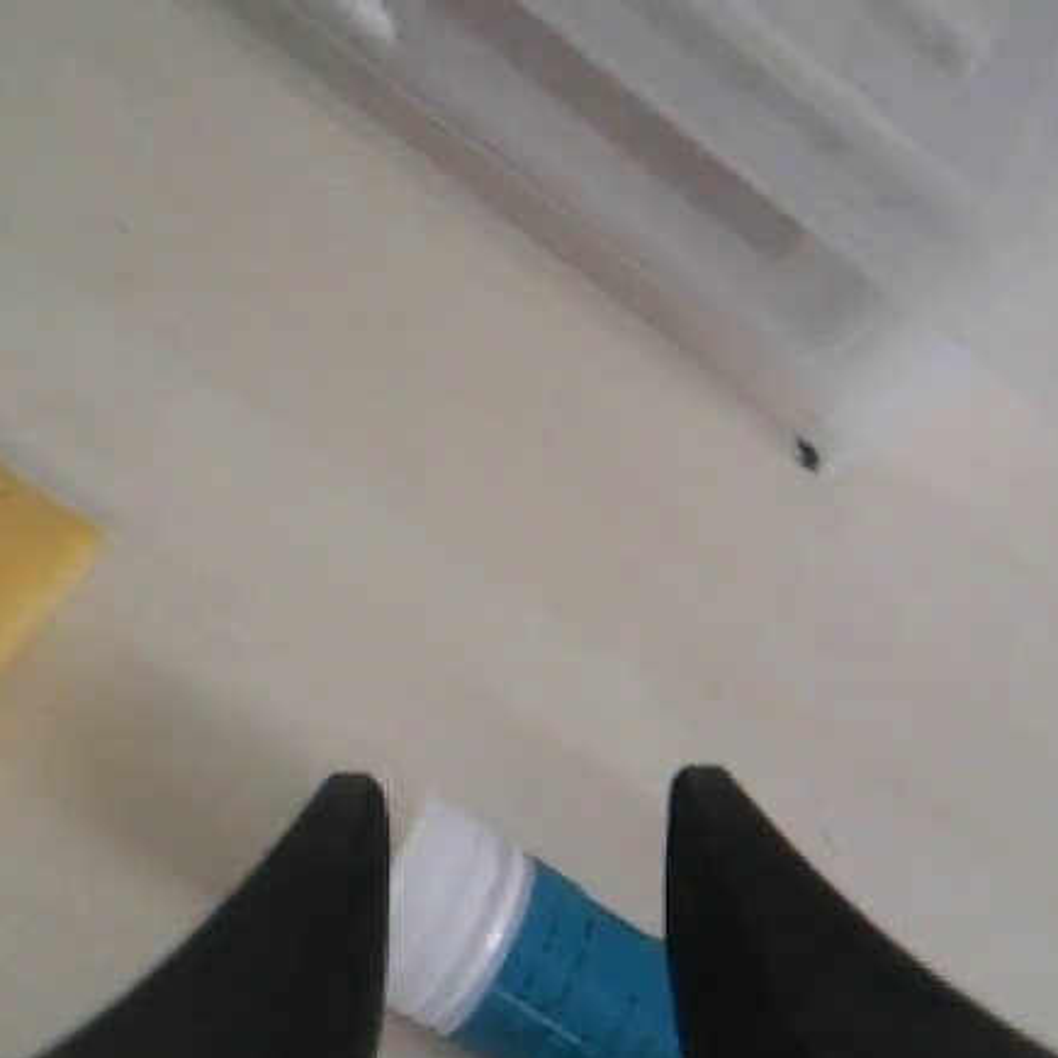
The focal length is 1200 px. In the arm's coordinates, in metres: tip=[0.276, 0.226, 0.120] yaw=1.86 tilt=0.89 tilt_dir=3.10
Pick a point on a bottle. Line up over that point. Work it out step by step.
Bottle: at (553, 976)
Where the gripper would land: (255, 992)
Gap right in the picture ~ 0.046 m
Gap up in the picture ~ 0.002 m
Picture right, in the arm's axes = (cos(yaw), sin(yaw)) = (cos(1.86), sin(1.86)) = (-0.285, 0.958)
Picture up, in the arm's axes = (-sin(yaw), cos(yaw)) = (-0.958, -0.285)
Move = gap right * picture right + gap up * picture up = 0.046 * (-0.285, 0.958) + 0.002 * (-0.958, -0.285) = (-0.015, 0.043) m
Target = tip + move = (0.276, 0.226) + (-0.015, 0.043) = (0.261, 0.269) m
Distance to move = sqrt((-0.015)**2 + 0.043**2) = 0.046 m
Lined up already (within 0.02 m)? 0.046 >= 0.02, so no
